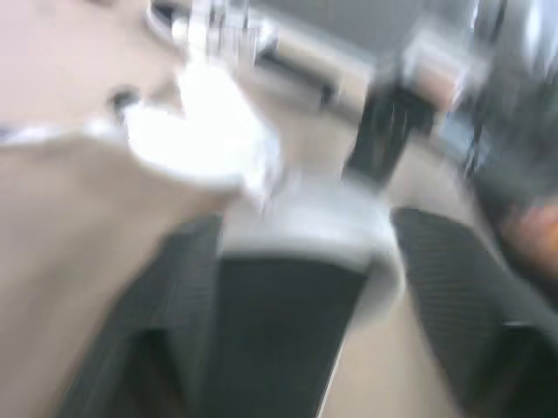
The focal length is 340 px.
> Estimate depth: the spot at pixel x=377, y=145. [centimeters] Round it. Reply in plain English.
From where the picture was taken, the spot at pixel x=377, y=145 is about 26 centimeters away.
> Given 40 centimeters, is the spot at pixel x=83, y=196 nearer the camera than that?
Yes.
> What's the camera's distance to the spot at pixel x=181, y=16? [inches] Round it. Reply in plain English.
From the lens, the spot at pixel x=181, y=16 is about 15 inches away.
